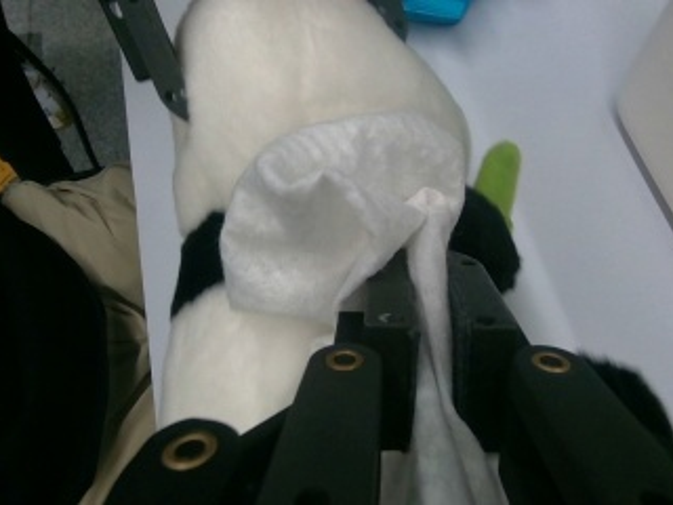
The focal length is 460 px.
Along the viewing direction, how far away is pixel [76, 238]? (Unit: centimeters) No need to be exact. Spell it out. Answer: thirty-eight centimetres
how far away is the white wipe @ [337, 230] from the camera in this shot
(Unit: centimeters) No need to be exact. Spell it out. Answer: ten centimetres
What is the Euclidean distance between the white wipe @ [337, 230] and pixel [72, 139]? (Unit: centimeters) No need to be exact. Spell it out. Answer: one hundred twenty-eight centimetres
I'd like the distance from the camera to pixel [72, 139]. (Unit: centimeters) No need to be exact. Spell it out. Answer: one hundred seventeen centimetres
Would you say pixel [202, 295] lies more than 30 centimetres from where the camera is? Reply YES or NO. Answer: NO
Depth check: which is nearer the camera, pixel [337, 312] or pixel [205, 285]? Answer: pixel [337, 312]
